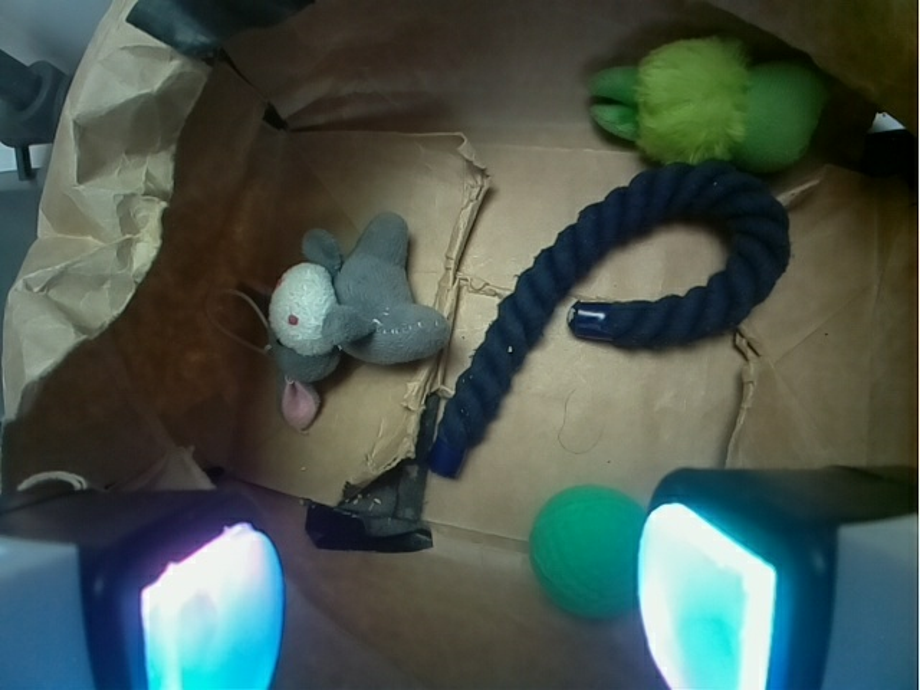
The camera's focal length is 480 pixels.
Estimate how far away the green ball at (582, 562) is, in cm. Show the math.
Real size ≈ 3.9 cm
Opposite edges: (576, 613), (593, 487)
Size in pixels = √((593 - 576)² + (613 - 487)²) = 127 px
Distance from the camera = focal length · real size / size in pixels = 480 · 3.9 / 127 = 14.7 cm
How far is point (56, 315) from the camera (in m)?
0.092
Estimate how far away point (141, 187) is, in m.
0.107
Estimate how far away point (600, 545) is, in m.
0.142
